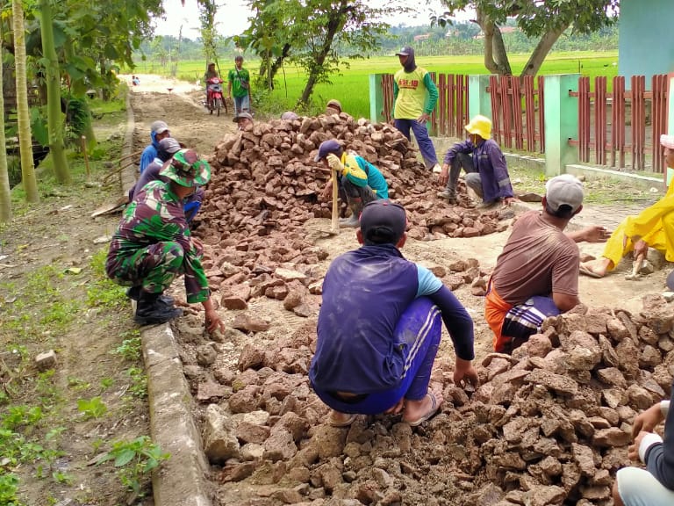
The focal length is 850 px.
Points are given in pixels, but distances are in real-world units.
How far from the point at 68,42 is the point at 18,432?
30.0 feet

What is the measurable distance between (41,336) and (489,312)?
2.95m

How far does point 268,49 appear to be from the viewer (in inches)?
790

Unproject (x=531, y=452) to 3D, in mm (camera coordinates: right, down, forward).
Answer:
(770, 792, 3313)

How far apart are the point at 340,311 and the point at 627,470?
1362 millimetres

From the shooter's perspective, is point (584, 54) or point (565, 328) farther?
point (584, 54)

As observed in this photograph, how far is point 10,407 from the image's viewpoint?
4.57 m

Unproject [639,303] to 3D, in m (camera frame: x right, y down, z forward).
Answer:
(1.84, 0.31, 5.04)

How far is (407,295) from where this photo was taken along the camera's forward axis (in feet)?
11.8

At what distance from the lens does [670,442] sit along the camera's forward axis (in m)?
2.36

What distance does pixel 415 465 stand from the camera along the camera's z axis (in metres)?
3.52

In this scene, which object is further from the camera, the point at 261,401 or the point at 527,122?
the point at 527,122

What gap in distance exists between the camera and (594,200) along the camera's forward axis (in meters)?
9.17

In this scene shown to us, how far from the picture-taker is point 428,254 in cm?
733

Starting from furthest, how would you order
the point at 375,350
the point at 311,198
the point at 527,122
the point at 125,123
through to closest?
the point at 125,123, the point at 527,122, the point at 311,198, the point at 375,350

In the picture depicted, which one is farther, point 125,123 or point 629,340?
point 125,123

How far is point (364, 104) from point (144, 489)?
58.1ft

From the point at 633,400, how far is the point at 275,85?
19946 mm

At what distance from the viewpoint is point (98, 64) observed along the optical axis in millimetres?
16227

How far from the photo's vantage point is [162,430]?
3962 mm

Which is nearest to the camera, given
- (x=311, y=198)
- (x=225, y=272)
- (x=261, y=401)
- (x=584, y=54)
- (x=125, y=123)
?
(x=261, y=401)

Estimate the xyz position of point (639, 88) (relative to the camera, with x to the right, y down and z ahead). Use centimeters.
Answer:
(350, -191, 959)

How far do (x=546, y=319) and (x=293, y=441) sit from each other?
4.49ft
